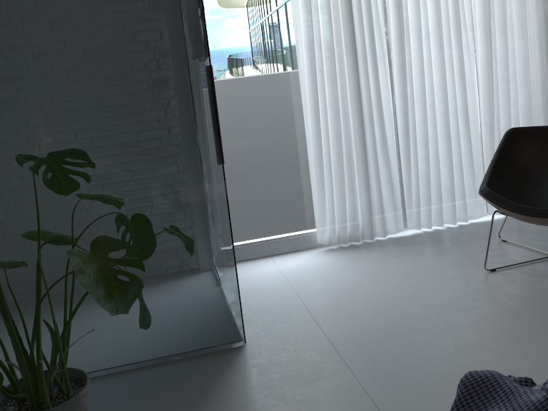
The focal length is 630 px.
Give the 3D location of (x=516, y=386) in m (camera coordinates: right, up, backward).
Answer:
(0.45, -0.34, -1.21)

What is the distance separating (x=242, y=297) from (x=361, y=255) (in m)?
0.86

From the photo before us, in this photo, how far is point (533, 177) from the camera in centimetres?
367

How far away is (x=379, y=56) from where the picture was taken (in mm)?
3981

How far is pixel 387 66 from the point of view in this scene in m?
4.00

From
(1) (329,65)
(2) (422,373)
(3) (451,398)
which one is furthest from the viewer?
(1) (329,65)

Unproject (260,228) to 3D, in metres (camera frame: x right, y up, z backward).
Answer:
(-0.09, -0.15, -4.17)

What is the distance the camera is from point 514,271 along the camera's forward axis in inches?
134

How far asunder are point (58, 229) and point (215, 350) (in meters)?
0.88

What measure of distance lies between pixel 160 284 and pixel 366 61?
201 centimetres

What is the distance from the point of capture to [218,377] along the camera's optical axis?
2.69 metres

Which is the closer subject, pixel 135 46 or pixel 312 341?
pixel 135 46

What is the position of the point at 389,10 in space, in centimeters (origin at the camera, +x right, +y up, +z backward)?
(74, 125, -392)

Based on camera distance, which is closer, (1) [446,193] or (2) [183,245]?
(2) [183,245]

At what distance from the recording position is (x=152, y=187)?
2720 millimetres

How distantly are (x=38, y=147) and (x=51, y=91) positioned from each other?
0.23 metres

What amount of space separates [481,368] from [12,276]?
6.31ft

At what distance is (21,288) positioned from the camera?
8.85 ft

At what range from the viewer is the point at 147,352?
287 cm

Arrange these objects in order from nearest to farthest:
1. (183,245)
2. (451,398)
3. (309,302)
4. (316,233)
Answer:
(451,398) → (183,245) → (309,302) → (316,233)

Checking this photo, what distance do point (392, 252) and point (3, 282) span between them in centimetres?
223

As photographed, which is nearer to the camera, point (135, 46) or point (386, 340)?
point (135, 46)

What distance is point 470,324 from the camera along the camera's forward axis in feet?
9.41
